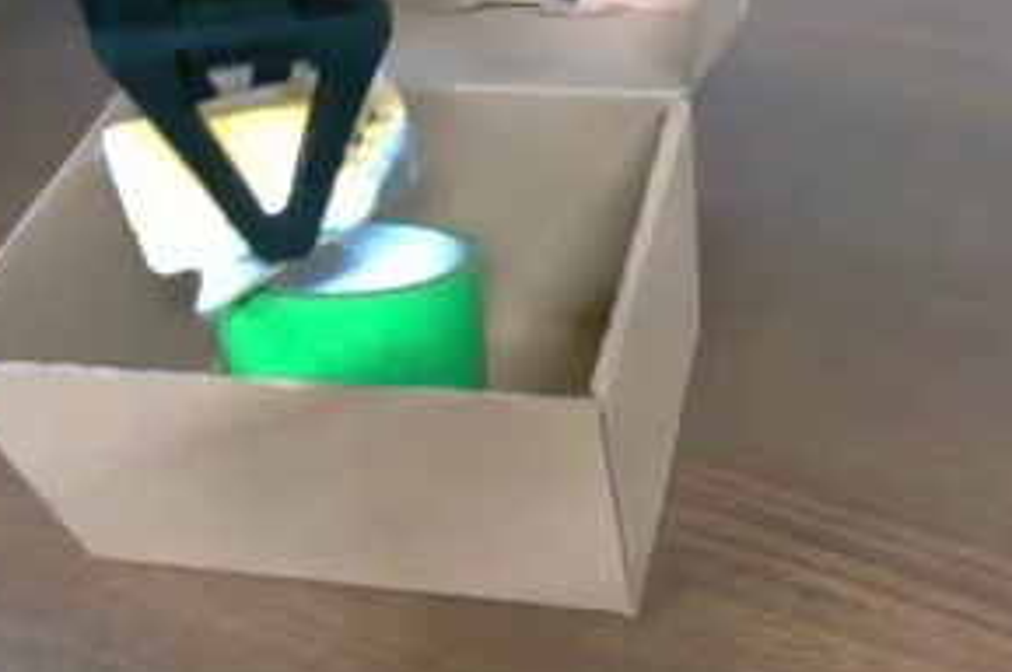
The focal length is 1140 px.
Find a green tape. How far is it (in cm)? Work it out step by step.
Position in the image: (365, 316)
Endpoints: (232, 306), (481, 306)
Apparent span = 481 - 232 = 249 px
Real span ≈ 7.5 cm
Depth = focal length * real span / apparent span = 1140 * 7.5 / 249 = 34.3 cm
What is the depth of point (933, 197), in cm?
48.0
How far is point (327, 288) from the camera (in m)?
0.34
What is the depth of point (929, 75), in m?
0.54
